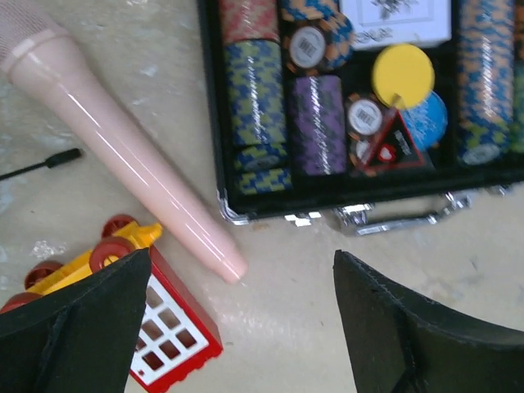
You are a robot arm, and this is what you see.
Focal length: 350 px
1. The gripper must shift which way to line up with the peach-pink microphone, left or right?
Horizontally, the peach-pink microphone is offset from the gripper to the left.
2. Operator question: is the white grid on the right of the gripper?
no
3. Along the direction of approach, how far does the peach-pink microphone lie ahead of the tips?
Measured along the approach axis, the fingertips are short of the peach-pink microphone by 12.1 centimeters.
